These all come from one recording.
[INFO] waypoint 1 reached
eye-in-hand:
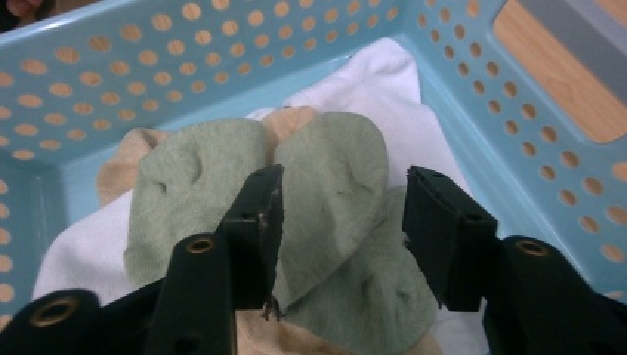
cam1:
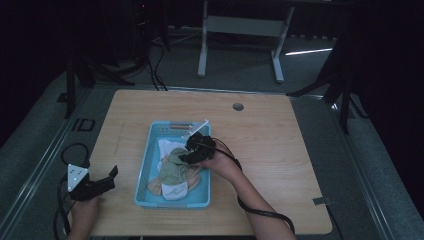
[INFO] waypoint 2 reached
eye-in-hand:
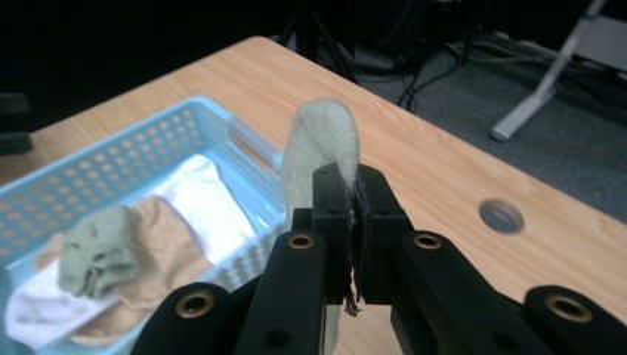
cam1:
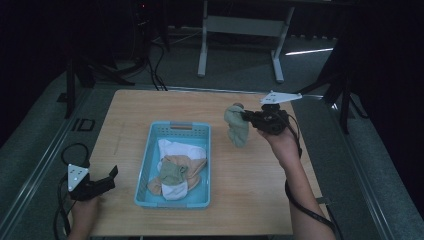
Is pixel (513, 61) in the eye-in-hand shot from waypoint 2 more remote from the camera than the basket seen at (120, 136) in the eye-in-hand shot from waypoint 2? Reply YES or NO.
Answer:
YES
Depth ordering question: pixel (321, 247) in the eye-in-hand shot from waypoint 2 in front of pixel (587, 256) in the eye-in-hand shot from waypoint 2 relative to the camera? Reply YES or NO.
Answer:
YES
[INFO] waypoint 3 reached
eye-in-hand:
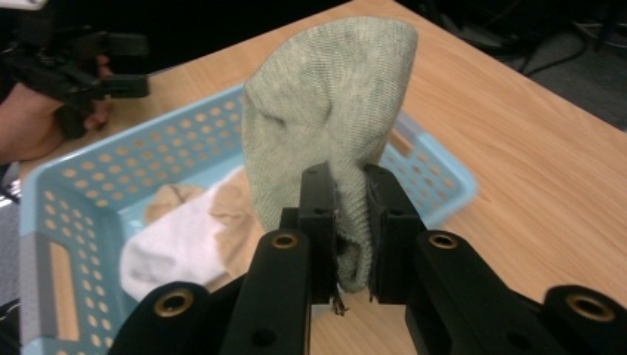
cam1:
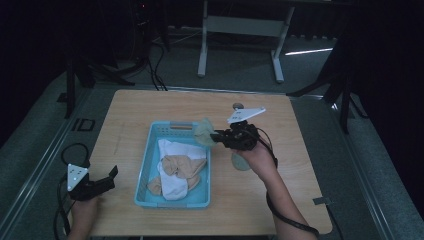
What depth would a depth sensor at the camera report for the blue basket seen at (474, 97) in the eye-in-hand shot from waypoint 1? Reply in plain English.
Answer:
Estimated at 193 millimetres.
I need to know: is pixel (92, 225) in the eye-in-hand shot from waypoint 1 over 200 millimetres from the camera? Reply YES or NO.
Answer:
NO
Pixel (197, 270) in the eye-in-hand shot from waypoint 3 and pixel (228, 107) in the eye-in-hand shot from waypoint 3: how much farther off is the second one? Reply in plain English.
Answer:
Roughly 51 millimetres.
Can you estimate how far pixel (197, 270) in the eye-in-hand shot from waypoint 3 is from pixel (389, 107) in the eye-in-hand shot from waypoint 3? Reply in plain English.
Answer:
226 millimetres or so.
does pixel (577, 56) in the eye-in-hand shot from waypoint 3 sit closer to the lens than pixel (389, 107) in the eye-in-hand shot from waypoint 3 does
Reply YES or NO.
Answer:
NO
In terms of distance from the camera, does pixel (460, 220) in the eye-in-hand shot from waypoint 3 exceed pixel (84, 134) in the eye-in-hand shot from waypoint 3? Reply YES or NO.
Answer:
NO
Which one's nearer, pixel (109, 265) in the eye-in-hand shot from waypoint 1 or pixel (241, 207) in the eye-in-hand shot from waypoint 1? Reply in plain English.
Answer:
Pretty sure it's pixel (241, 207) in the eye-in-hand shot from waypoint 1.
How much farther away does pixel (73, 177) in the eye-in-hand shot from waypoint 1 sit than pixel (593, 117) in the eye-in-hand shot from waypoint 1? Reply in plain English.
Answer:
62 millimetres more distance.
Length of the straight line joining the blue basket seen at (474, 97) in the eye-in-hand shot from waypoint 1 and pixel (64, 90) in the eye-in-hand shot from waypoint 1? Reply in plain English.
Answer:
That's roughly 224 millimetres.
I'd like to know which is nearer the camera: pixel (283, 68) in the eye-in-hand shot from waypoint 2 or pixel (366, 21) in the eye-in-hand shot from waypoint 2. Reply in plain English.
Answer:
Pixel (283, 68) in the eye-in-hand shot from waypoint 2 sits closer.
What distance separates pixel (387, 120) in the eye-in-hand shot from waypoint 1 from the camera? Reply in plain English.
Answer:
That's 186 millimetres.
